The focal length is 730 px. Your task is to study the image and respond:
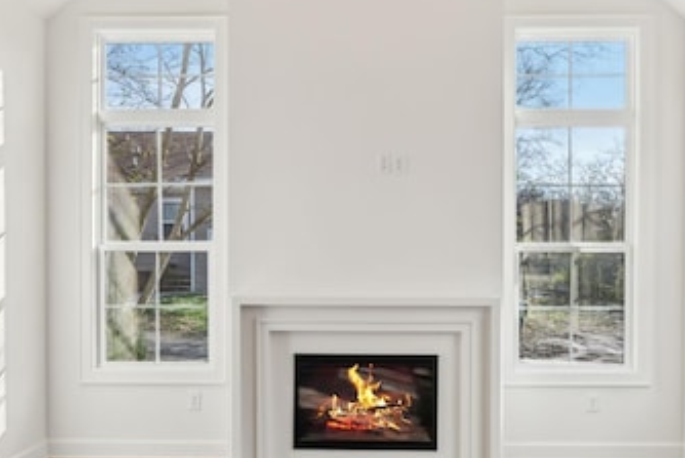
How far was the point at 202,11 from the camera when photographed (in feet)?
15.8

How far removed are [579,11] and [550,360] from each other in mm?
2222

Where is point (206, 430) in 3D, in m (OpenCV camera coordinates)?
(-0.87, 1.29, 4.62)

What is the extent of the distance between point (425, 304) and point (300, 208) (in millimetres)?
911

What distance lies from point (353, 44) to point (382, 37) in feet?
0.55

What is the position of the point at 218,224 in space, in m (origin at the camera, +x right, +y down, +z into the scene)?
(-0.80, -0.02, 4.76)

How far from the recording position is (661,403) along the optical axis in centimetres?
452

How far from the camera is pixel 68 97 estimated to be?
4761 mm

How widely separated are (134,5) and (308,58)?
1.34m

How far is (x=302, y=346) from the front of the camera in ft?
13.8

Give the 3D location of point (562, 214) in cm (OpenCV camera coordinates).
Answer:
(142, -9, 471)

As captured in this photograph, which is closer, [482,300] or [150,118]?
[482,300]

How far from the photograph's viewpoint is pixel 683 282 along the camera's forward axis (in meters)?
4.56

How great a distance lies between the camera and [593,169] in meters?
4.72

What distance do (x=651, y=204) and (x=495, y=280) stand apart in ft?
4.03

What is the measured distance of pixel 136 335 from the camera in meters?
4.76

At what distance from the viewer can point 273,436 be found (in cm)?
416

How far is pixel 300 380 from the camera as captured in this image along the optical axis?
4219 mm

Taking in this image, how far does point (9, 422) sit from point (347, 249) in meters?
2.18
